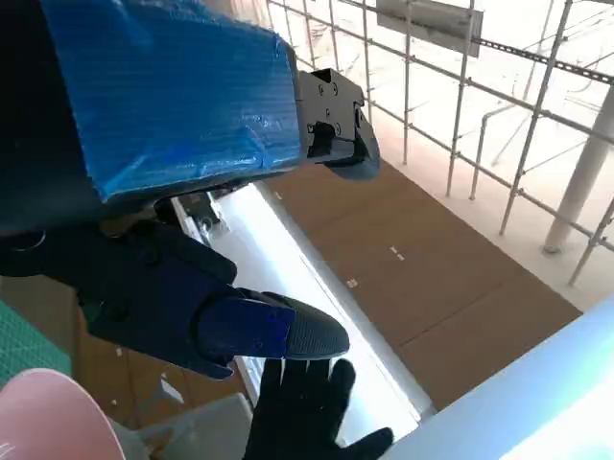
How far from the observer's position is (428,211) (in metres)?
2.50

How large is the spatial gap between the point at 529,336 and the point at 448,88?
79.55 inches

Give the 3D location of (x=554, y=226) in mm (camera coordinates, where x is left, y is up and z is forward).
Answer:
(-1560, 36, 2343)

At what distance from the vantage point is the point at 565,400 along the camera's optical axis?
33.87 inches

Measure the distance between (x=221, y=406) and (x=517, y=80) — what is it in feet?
8.73

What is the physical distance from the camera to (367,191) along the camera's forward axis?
2.75 meters

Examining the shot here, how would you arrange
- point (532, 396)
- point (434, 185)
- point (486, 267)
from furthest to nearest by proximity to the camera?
point (434, 185)
point (486, 267)
point (532, 396)

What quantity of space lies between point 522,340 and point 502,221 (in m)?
1.14

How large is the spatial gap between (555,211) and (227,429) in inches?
92.61

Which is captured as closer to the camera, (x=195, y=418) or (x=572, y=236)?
(x=195, y=418)

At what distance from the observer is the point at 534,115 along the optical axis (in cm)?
233.5

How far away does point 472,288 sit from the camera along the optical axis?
6.620 ft

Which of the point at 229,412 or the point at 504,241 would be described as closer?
the point at 229,412

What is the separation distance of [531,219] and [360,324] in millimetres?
1526

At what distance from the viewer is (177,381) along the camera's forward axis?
75.65 inches

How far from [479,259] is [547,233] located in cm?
75.7

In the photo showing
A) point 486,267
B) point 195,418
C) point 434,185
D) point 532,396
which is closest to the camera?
point 532,396

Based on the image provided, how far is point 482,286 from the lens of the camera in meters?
2.02

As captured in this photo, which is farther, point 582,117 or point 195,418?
point 582,117

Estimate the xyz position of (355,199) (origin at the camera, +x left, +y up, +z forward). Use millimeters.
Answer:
(-356, 234, 2707)

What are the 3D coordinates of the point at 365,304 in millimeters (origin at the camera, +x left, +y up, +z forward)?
(-330, -401, 2099)

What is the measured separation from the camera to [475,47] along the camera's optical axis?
2.51 metres

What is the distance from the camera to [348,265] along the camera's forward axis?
2308mm
